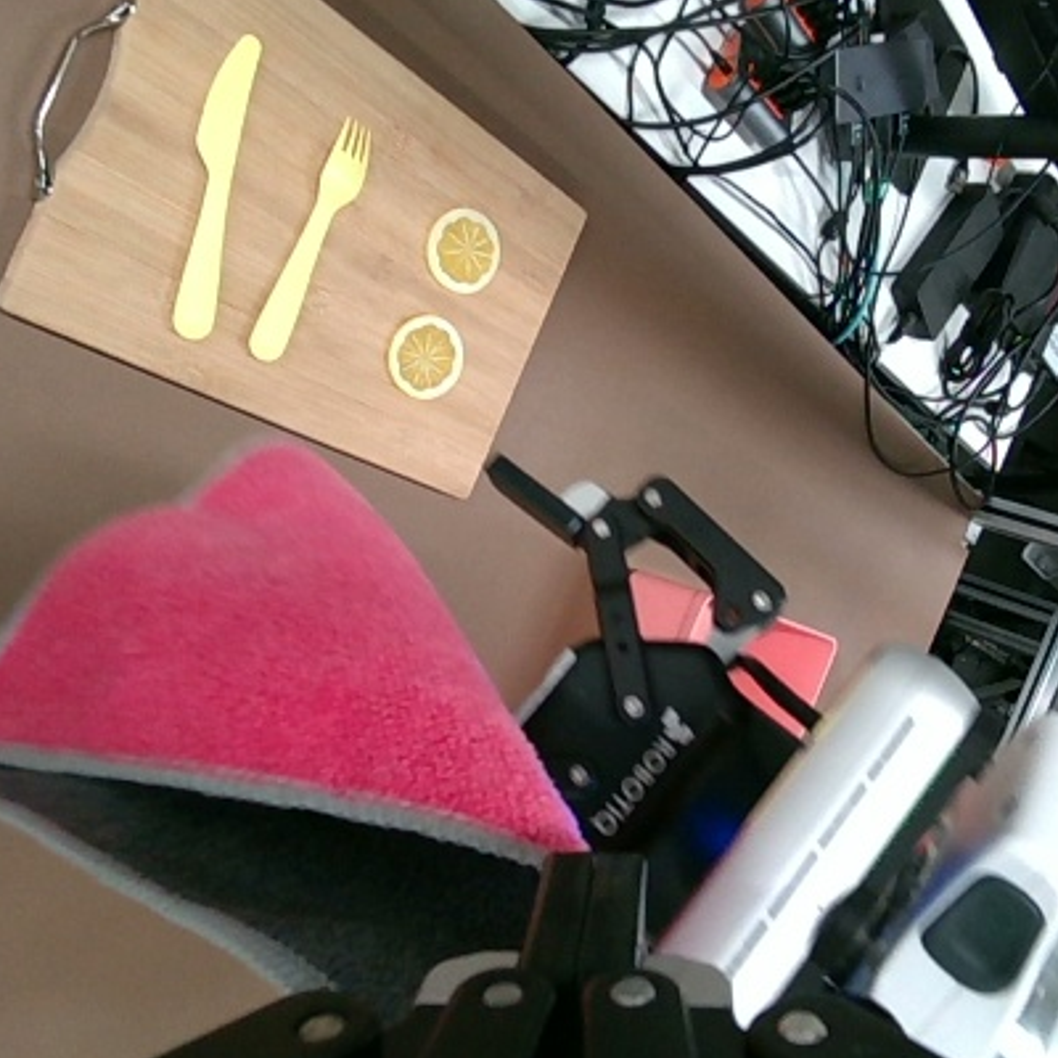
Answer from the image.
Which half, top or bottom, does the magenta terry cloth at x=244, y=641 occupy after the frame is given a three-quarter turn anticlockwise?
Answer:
top
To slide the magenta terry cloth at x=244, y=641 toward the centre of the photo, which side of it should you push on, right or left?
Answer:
left
